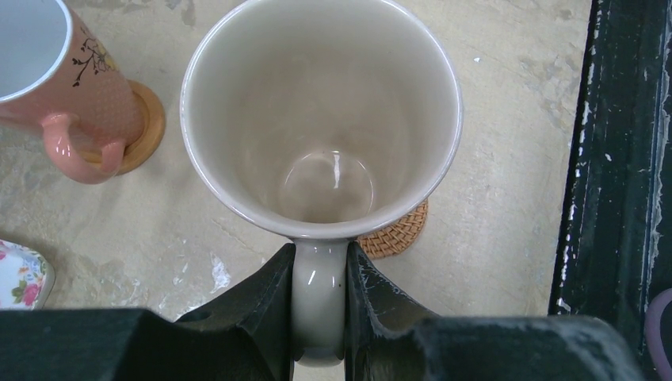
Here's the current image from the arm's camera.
**Question:** Taking depth into account, what's the distance between the surface at (632,293) and the surface at (228,235) (inches)?
**Answer:** 12.4 in

**Question:** checking depth order, the surface at (632,293) or the surface at (547,359) nearer the camera?
**Answer:** the surface at (547,359)

**Question:** Measure the surface at (437,51) to the surface at (547,359), straight line. [inches]
**Answer:** 4.3 in

